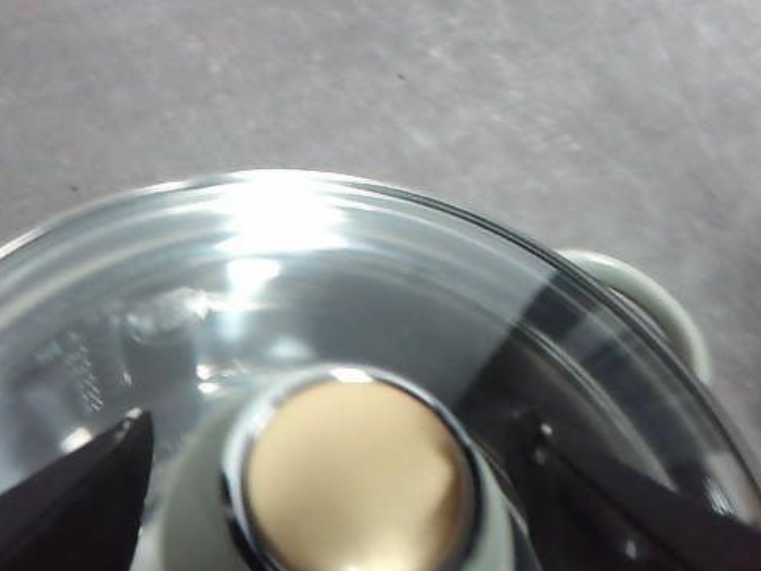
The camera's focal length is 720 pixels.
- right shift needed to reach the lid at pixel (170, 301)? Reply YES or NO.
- NO.
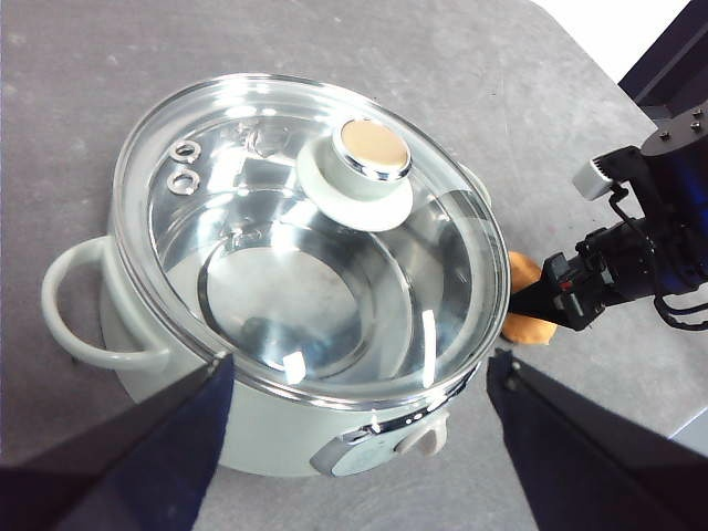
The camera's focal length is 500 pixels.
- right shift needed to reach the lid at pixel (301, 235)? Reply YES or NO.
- NO.
